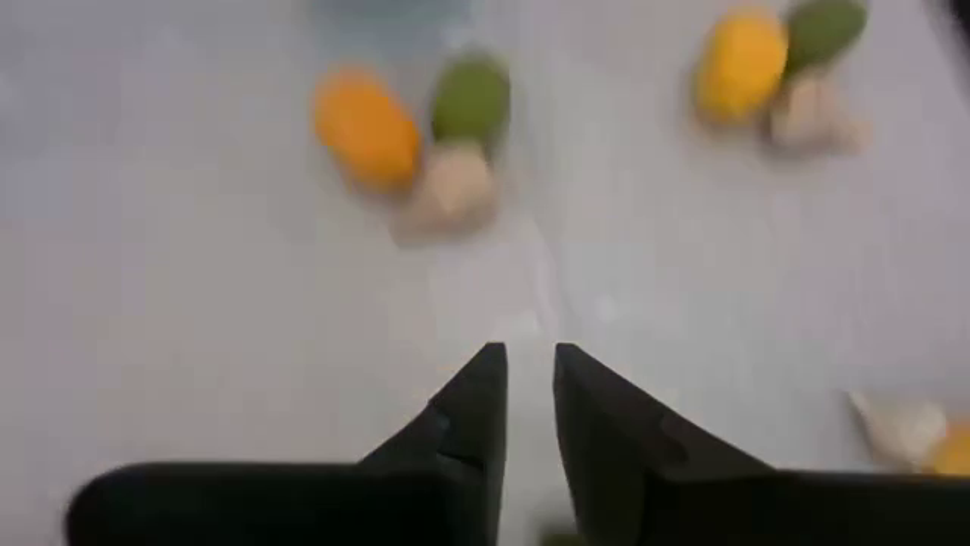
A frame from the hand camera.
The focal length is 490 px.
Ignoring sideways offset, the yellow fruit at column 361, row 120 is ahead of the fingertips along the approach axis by 17.0 cm.
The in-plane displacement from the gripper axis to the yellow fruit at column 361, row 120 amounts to 7.6 cm to the left and 4.1 cm up.
